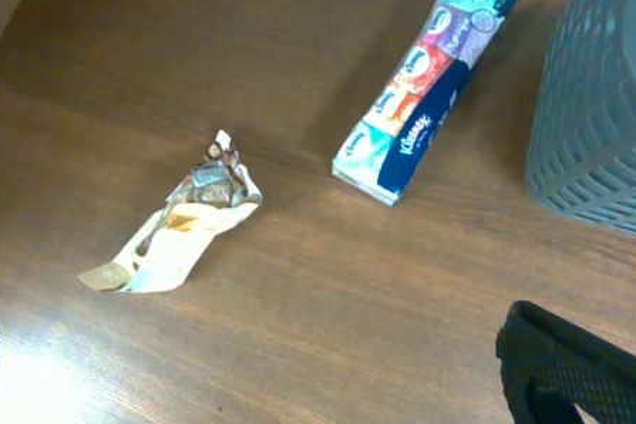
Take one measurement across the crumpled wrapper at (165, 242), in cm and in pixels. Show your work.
Physical size ~ 16.9 cm
Edge pixels: (120, 290), (243, 164)
Size in the image = sqrt((243 - 120)**2 + (290 - 164)**2) = 176 px
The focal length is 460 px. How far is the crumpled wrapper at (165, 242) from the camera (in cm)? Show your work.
Distance from the camera = focal length * physical size / size in the image = 460 * 16.9 / 176 = 44.2 cm
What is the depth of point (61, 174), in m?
0.558
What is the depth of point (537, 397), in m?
0.084
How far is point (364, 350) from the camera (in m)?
0.452
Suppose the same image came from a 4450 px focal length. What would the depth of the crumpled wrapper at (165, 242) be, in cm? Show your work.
Distance from the camera = focal length * physical size / size in the image = 4450 * 16.9 / 176 = 427.3 cm
